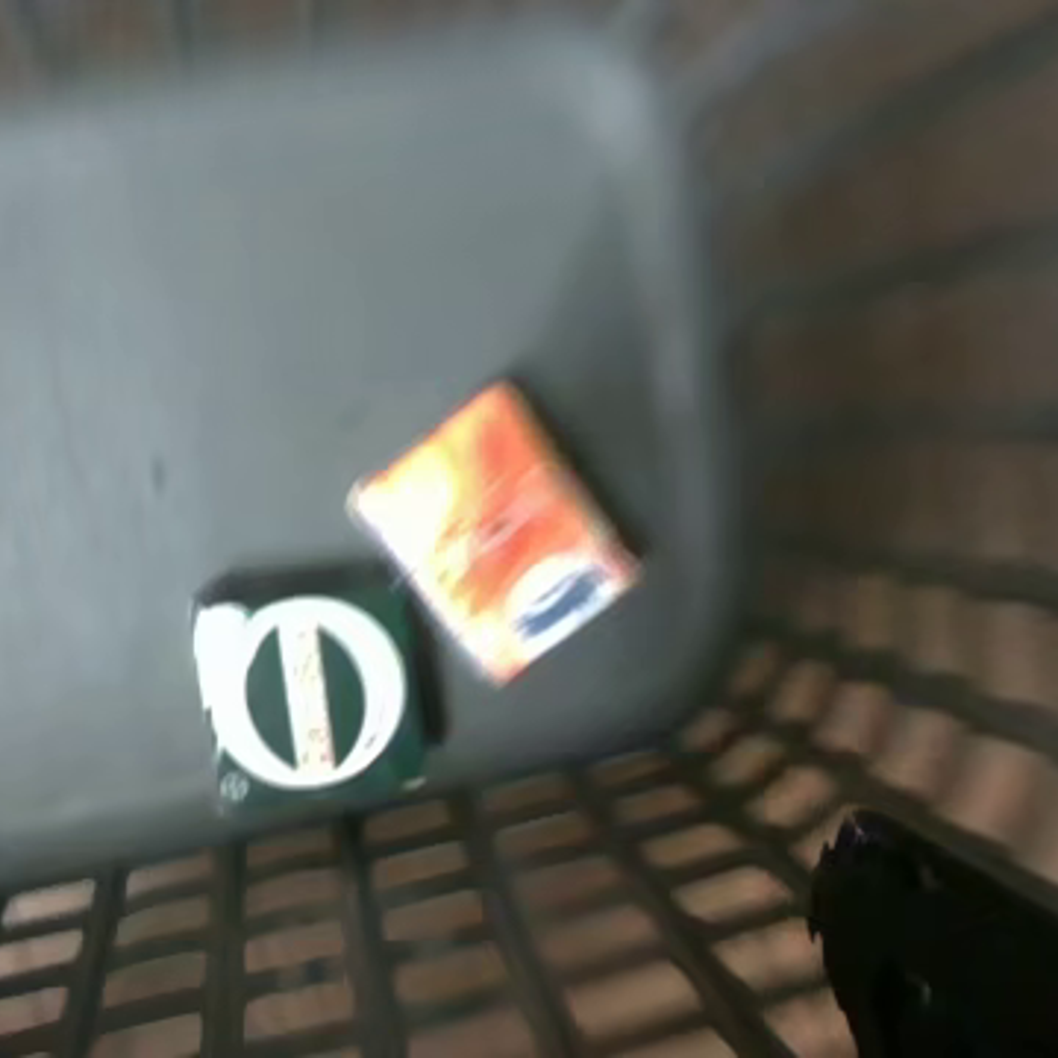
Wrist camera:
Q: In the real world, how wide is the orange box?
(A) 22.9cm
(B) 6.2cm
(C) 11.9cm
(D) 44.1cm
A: (B)
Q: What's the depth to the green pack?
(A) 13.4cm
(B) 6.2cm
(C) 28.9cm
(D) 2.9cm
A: (C)
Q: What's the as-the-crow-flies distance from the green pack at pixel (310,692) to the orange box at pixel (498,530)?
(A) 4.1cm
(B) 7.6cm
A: (B)
